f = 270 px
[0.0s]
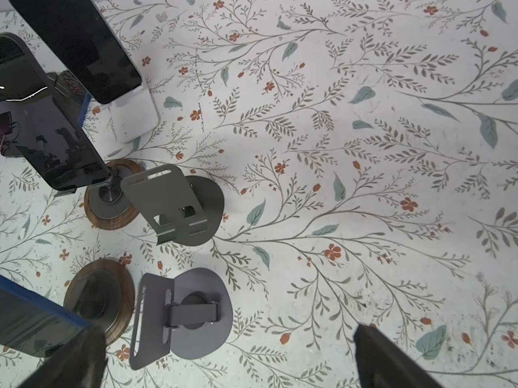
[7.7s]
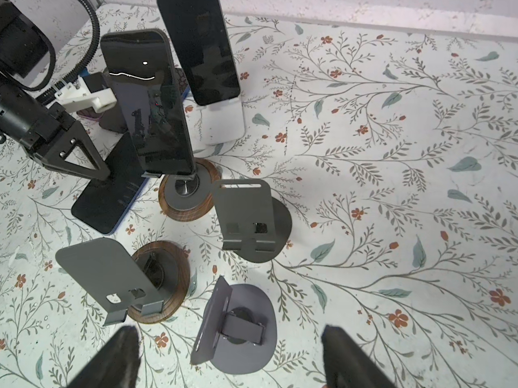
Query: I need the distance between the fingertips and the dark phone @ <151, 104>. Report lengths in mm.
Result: Looks like 242 millimetres.
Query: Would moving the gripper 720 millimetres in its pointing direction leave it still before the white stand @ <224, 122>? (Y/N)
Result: N
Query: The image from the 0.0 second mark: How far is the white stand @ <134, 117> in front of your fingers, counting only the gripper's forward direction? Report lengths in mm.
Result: The white stand @ <134, 117>: 341 millimetres.
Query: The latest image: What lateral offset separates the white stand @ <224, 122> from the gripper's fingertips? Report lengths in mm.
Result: Close to 6 millimetres left.
